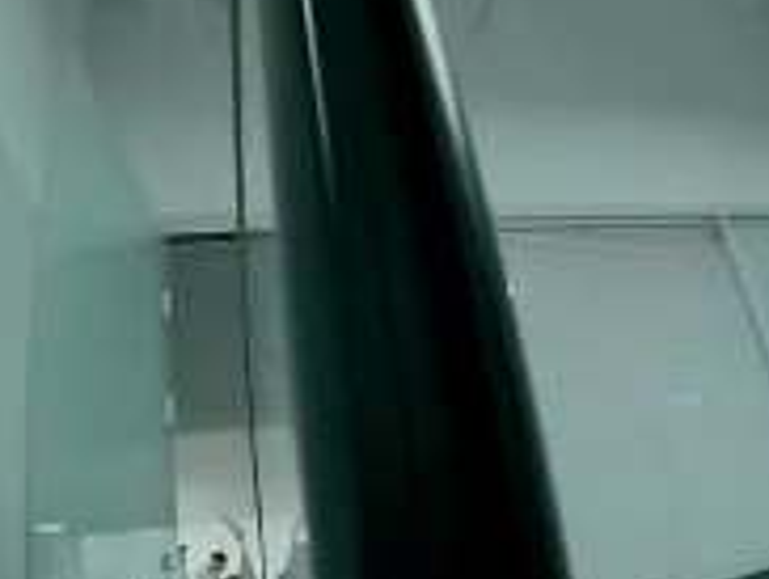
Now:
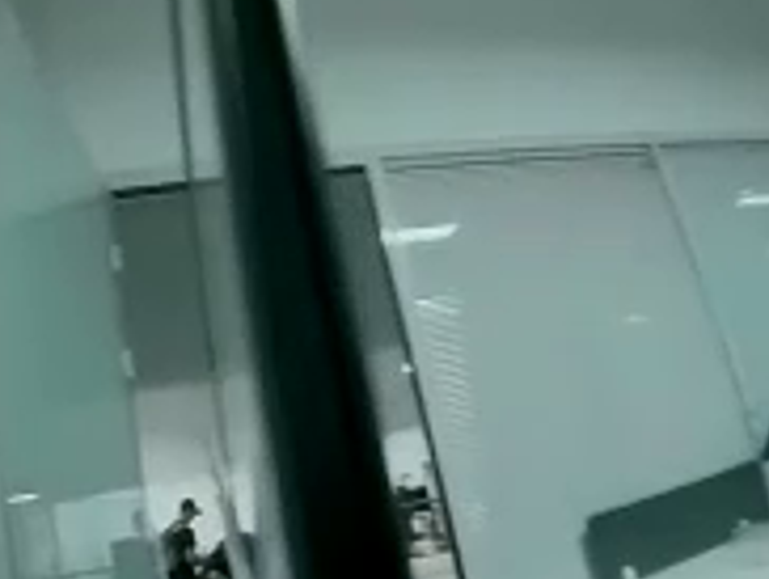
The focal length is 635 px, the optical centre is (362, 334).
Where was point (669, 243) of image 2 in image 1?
[735, 319]
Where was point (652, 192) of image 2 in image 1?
[719, 266]
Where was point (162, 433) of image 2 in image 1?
[198, 477]
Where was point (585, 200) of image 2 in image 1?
[648, 272]
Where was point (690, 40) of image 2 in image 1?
[760, 110]
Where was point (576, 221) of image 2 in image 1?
[639, 294]
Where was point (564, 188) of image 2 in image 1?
[627, 258]
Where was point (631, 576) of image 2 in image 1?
out of view
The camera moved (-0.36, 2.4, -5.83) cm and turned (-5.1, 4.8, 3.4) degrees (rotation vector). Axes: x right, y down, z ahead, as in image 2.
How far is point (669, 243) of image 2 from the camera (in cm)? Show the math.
Same point in image 1: (735, 319)
Lens distortion: too large to triangulate
Depth ≈ 238.5 cm
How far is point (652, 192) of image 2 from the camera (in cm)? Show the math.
Same point in image 1: (719, 266)
Lens distortion: too large to triangulate
Depth ≈ 243.4 cm
